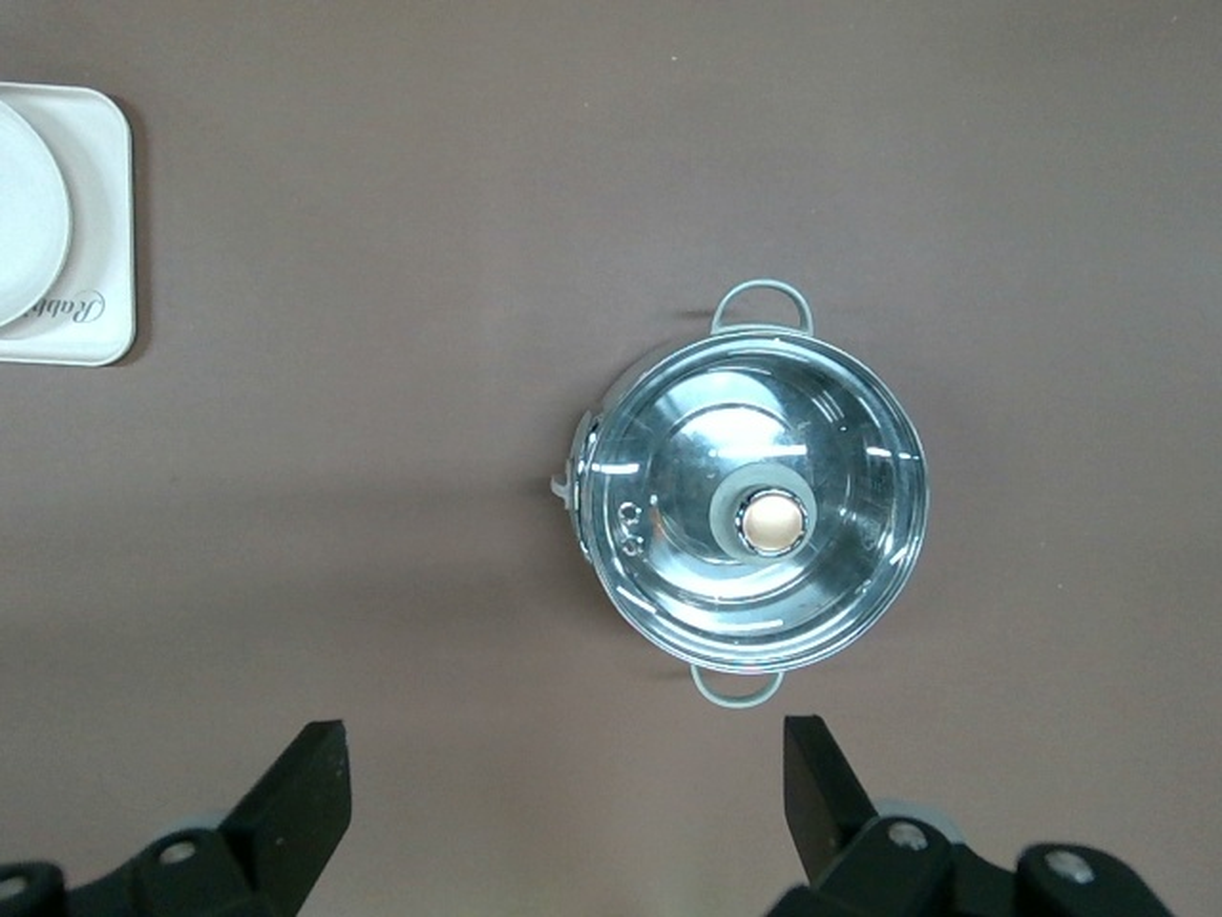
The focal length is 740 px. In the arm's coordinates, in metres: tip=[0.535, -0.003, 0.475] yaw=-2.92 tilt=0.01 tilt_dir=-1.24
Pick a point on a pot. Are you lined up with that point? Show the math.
Pot: at (745, 491)
Spot straight below the gripper: (596, 494)
Offset right in the picture ≈ 0.096 m
Offset up in the picture ≈ 0.007 m
Picture right, in the arm's axes = (cos(yaw), sin(yaw)) = (cos(-2.92), sin(-2.92)) = (-0.976, -0.220)
Picture up, in the arm's axes = (-sin(yaw), cos(yaw)) = (0.220, -0.976)
Move = offset right × picture right + offset up × picture up = 0.096 × (-0.976, -0.220) + 0.007 × (0.220, -0.976) = (-0.092, -0.028) m
New position = tip + move = (0.535, -0.003) + (-0.092, -0.028) = (0.443, -0.031) m
Distance to move = √((-0.092)² + (-0.028)²) = 0.096 m
Lined up (within 0.02 m)? 0.096 ≥ 0.02, so no
